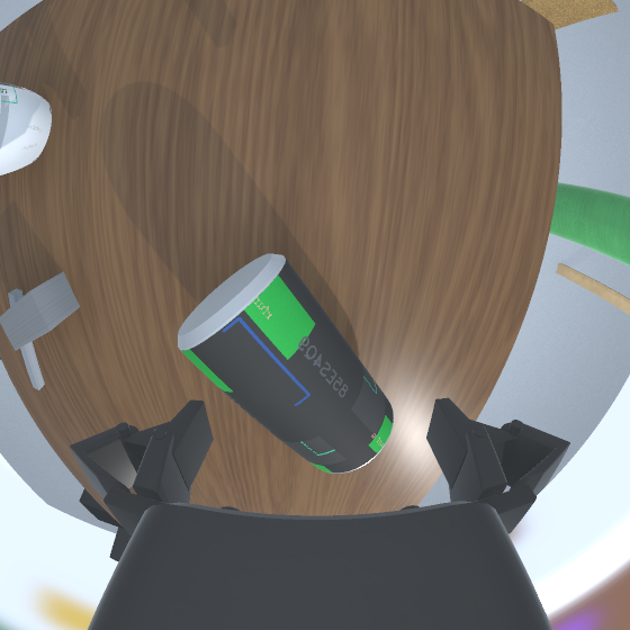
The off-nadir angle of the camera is 27 degrees.
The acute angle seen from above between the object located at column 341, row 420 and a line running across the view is 57 degrees.
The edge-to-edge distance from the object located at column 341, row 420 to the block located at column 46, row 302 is 0.103 m.
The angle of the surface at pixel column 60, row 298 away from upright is 0 degrees.
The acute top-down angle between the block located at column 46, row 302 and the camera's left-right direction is 15 degrees.
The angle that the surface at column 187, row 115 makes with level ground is 0 degrees.
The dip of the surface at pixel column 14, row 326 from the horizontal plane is 0 degrees.
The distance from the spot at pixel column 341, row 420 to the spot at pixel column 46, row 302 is 0.197 m.
